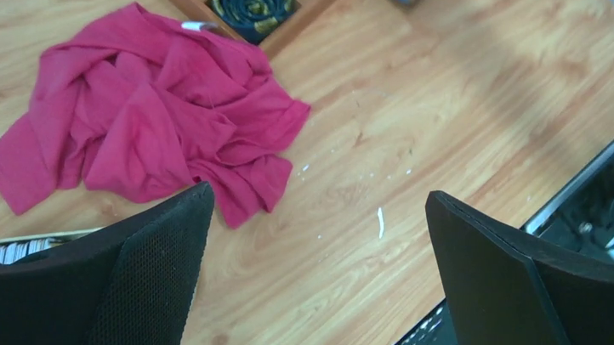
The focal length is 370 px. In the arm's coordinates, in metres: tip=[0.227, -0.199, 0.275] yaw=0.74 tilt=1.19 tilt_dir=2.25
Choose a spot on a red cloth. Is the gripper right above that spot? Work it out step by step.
Red cloth: pixel (162, 113)
Where the gripper would land: (282, 238)
Offset right in the image ≈ -0.121 m
Offset up in the image ≈ 0.104 m
Image right, in the arm's axes = (cos(yaw), sin(yaw)) = (cos(0.74), sin(0.74)) = (0.738, 0.674)
Image up, in the arm's axes = (-sin(yaw), cos(yaw)) = (-0.674, 0.738)
Move = offset right · image right + offset up · image up = -0.121 · (0.738, 0.674) + 0.104 · (-0.674, 0.738) = (-0.159, -0.005) m
Goal = tip + move = (0.227, -0.199) + (-0.159, -0.005) = (0.068, -0.204) m
Length of the move = √((-0.159)² + (-0.005)²) = 0.159 m
Lined up (within 0.02 m)? 0.159 ≥ 0.02, so no
